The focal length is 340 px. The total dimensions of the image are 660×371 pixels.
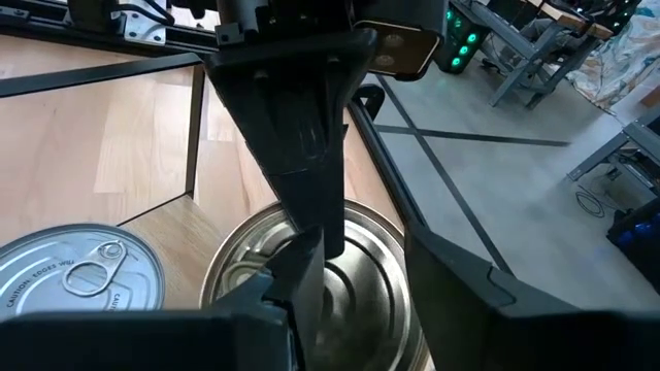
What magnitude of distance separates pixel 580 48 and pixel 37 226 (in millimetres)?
3704

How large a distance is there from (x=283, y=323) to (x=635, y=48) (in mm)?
5022

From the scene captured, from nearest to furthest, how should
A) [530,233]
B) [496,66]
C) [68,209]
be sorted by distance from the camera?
[68,209] < [530,233] < [496,66]

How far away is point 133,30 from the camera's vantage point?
48.7 cm

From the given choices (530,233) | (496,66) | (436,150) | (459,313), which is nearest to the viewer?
(459,313)

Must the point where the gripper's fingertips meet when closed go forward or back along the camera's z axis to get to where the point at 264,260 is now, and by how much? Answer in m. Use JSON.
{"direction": "forward", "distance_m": 0.034}

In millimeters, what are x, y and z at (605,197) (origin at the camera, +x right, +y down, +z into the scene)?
(2122, 103, 2554)

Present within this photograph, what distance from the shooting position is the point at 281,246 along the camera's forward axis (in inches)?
5.86

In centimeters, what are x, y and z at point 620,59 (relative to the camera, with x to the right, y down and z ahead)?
(321.7, -137.7, 368.5)

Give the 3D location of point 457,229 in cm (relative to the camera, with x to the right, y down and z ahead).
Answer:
(66.1, 23.3, 173.1)

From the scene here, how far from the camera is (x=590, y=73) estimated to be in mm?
3939

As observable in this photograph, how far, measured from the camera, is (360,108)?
0.545 m

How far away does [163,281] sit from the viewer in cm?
18.8

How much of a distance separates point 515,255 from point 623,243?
1.015m

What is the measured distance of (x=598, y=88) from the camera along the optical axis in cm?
390.2

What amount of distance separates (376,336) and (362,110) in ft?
1.456

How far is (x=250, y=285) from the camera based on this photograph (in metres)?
0.067

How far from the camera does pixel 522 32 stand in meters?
2.721

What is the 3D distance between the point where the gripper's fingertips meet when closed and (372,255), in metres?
0.052

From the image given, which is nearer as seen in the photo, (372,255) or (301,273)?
(301,273)

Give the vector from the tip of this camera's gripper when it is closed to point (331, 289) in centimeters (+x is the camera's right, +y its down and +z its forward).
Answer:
(-0.9, 2.7, 3.7)

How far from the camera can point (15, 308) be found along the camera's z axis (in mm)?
157

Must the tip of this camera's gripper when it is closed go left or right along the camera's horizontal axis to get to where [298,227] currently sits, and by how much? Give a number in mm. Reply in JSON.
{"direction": "left", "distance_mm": 23}

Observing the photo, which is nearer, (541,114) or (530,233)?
(530,233)

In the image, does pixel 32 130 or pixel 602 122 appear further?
pixel 602 122

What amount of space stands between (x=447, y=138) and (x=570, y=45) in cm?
149.2

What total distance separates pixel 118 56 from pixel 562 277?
2.114 meters
